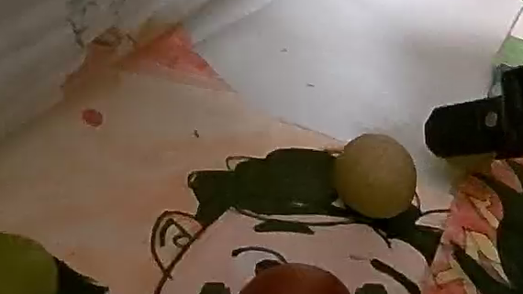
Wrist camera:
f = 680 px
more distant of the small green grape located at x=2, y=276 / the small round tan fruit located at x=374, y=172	the small round tan fruit
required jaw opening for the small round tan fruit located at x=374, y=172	2.8 cm
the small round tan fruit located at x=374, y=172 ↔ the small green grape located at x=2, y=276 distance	12.3 cm
